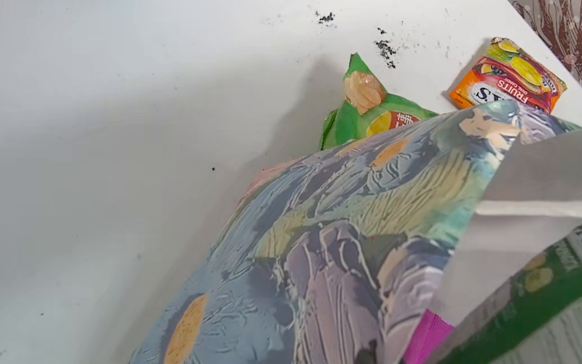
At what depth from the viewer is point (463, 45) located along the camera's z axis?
20.59 inches

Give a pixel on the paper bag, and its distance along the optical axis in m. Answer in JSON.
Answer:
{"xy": [283, 288], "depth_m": 0.135}

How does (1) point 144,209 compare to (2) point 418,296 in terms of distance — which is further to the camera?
(1) point 144,209

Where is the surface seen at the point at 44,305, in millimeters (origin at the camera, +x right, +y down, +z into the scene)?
(-187, 89, 360)

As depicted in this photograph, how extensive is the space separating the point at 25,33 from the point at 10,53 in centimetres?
2.6

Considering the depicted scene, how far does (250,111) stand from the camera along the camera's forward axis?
1.460 ft

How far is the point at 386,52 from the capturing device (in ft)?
1.643

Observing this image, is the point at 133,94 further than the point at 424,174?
Yes

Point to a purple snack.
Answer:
[428,341]

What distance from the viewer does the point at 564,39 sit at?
0.572 metres

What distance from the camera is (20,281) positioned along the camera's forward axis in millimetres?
366

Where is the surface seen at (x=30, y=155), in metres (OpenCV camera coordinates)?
(-0.228, -0.026, 0.406)

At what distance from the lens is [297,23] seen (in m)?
0.502

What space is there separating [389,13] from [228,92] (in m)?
0.263

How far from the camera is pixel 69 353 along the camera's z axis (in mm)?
348

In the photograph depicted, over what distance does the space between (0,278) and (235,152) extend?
0.203m

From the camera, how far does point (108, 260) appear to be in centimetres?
37.6

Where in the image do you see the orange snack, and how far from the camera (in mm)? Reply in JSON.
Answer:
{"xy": [512, 83], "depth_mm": 463}

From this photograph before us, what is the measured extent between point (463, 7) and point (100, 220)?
558 mm

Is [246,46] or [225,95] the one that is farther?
[246,46]

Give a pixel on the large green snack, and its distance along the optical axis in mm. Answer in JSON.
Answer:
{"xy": [365, 108], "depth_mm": 402}
